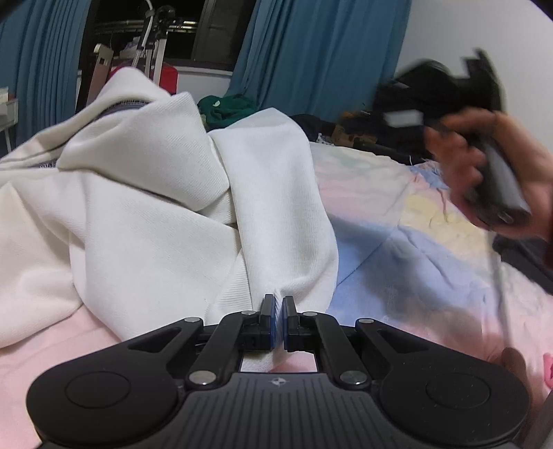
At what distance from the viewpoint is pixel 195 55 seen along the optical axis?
148.3cm

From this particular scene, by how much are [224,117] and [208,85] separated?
52.8 cm

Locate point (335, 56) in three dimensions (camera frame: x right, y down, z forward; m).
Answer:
(0.449, -1.519, 1.688)

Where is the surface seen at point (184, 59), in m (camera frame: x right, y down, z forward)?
(-0.694, -1.319, 1.430)

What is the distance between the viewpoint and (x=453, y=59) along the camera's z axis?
1.393 m

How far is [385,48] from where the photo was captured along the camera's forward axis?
1.751 meters

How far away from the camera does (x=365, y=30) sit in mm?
1587

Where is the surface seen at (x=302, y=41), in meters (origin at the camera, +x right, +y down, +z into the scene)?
(0.171, -1.523, 1.529)

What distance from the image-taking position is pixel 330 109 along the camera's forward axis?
197.5 cm

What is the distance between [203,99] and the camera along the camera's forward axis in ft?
4.636

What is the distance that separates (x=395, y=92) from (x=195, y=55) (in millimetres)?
1890

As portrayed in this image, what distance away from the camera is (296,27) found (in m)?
1.431

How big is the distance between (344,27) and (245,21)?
0.800 metres

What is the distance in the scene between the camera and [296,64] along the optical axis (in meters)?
1.635

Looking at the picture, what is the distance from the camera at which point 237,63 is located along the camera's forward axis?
150.3 centimetres

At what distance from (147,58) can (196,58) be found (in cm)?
77.4
